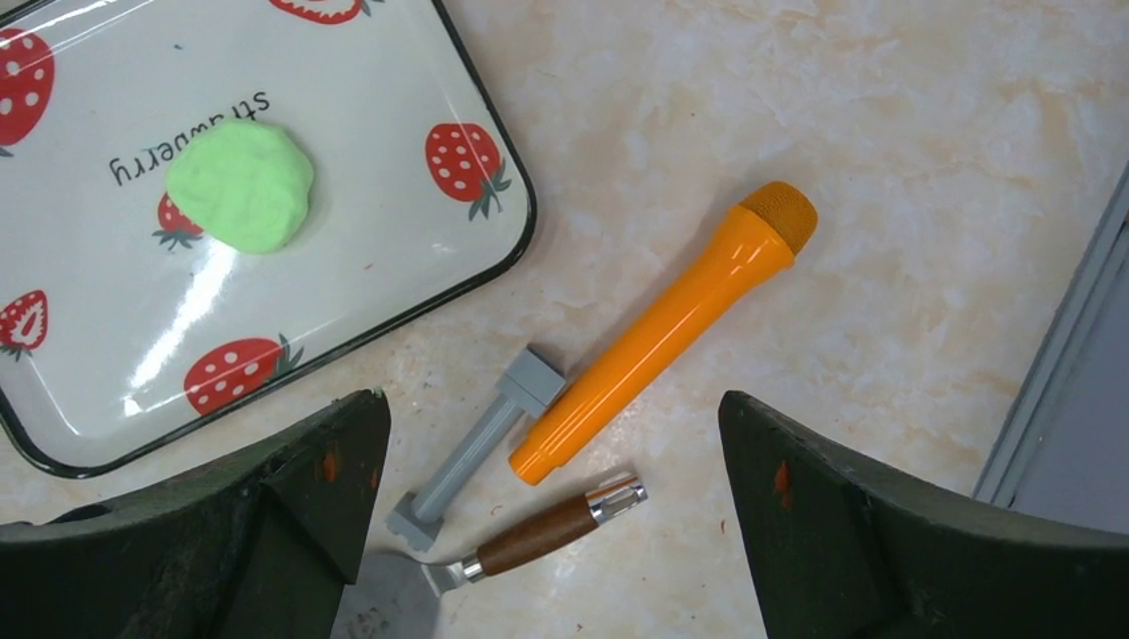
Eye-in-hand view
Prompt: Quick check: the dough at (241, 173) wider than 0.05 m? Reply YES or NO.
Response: YES

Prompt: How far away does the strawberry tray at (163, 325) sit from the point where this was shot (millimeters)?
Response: about 360 mm

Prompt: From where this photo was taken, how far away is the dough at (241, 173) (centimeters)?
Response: about 34.3 cm

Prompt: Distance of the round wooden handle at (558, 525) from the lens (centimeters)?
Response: about 35.5 cm

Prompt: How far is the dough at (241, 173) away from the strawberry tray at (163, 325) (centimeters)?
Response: about 11.1 cm

